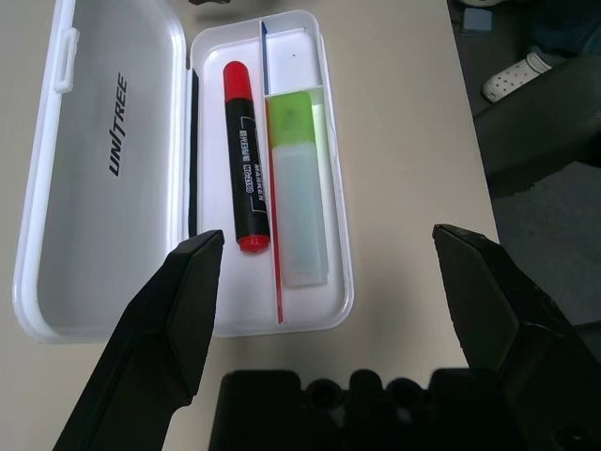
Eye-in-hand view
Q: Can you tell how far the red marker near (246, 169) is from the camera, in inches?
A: 8.1 inches or so.
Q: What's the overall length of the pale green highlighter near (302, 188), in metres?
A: I'd put the pale green highlighter near (302, 188) at 0.112 metres.
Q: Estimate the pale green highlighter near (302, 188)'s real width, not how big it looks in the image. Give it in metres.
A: The pale green highlighter near (302, 188): about 0.026 metres.
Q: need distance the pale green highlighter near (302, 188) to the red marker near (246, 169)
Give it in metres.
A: 0.033 metres or so.
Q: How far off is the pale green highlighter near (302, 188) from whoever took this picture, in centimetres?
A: The pale green highlighter near (302, 188) sits about 20.3 centimetres away.
